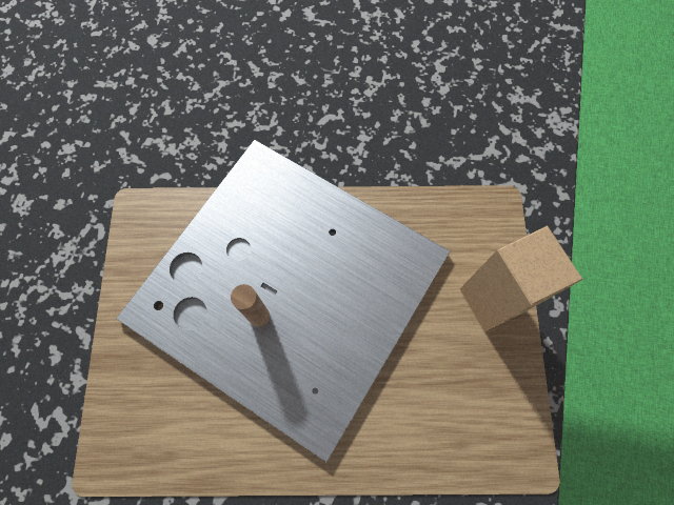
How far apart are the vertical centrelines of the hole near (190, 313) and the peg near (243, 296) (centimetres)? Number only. 5
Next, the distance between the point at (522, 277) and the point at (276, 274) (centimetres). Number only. 18
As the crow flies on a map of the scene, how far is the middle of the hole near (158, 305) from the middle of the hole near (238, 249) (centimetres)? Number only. 7
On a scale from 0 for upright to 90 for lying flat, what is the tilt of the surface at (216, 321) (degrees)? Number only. 90
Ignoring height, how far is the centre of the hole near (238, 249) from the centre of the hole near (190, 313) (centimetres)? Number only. 6
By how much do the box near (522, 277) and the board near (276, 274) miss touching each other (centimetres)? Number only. 2
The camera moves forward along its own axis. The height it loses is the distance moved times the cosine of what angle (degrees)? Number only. 18
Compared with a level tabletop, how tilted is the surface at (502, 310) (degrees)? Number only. 90
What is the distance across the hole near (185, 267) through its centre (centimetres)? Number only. 3
